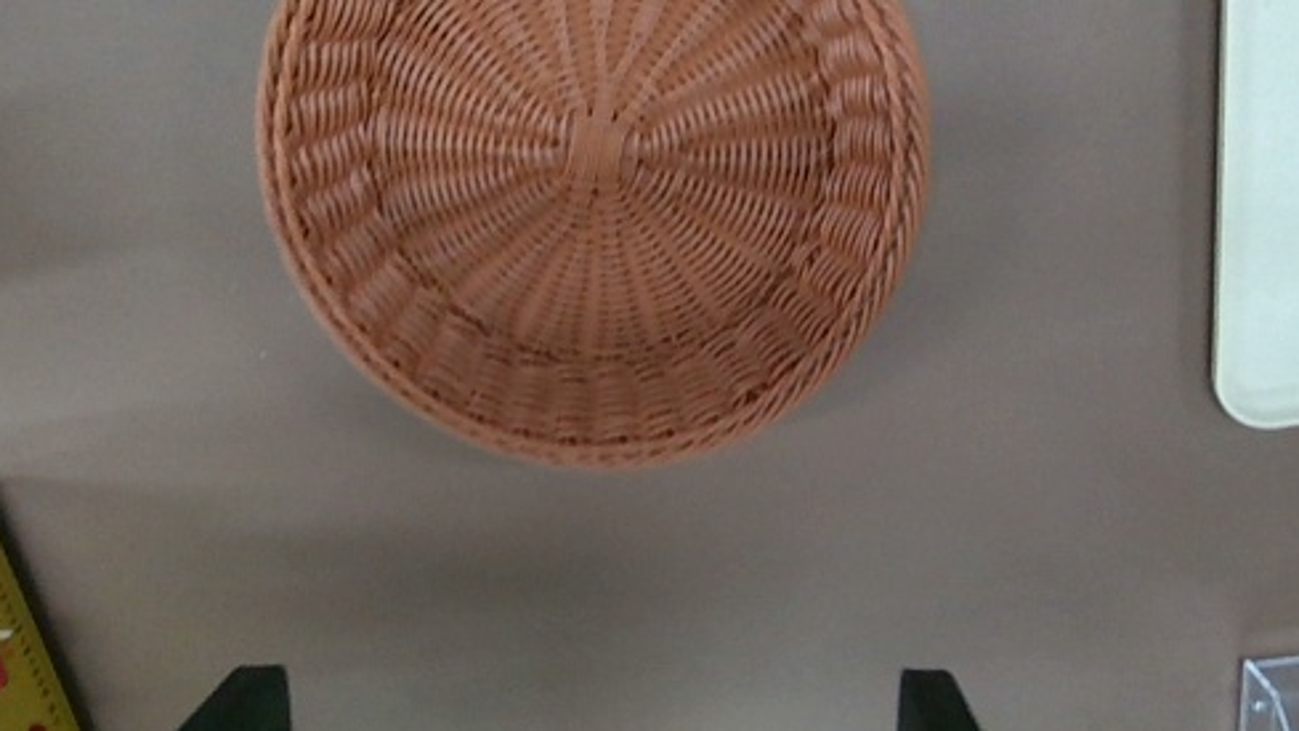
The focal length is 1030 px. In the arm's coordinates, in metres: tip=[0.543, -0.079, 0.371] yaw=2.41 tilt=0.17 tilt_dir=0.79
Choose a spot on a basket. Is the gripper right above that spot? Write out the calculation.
Basket: pixel (596, 131)
Where the gripper would land: (654, 220)
Offset right in the image ≈ -0.027 m
Offset up in the image ≈ 0.043 m
Image right, in the arm's axes = (cos(yaw), sin(yaw)) = (cos(2.41), sin(2.41)) = (-0.744, 0.668)
Image up, in the arm's axes = (-sin(yaw), cos(yaw)) = (-0.668, -0.744)
Move = offset right × image right + offset up × image up = -0.027 × (-0.744, 0.668) + 0.043 × (-0.668, -0.744) = (-0.009, -0.050) m
Target = tip + move = (0.543, -0.079) + (-0.009, -0.050) = (0.534, -0.129) m
Length of the move = √((-0.009)² + (-0.050)²) = 0.051 m
Lined up (within 0.02 m)? 0.051 ≥ 0.02, so no
